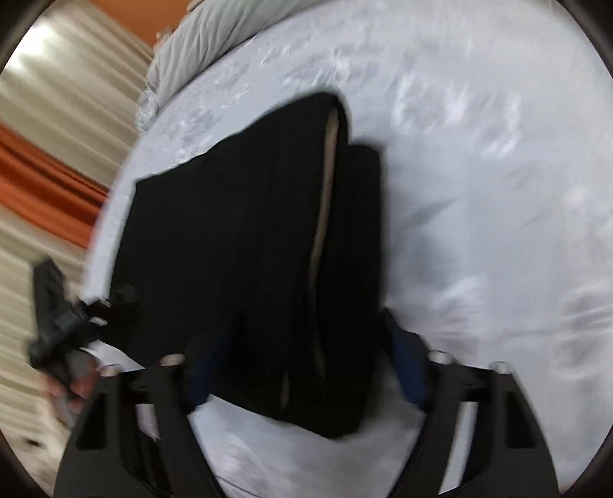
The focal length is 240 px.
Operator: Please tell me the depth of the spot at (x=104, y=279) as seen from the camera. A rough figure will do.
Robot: 38cm.
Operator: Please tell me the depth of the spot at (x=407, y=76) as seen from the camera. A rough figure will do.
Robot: 17cm.
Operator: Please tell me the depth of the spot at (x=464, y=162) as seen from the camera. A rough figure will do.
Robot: 12cm.
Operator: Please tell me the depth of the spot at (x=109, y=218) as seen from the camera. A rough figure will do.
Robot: 52cm.
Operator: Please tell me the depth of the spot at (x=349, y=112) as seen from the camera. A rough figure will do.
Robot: 18cm.
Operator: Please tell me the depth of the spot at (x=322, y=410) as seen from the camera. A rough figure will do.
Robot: 10cm.
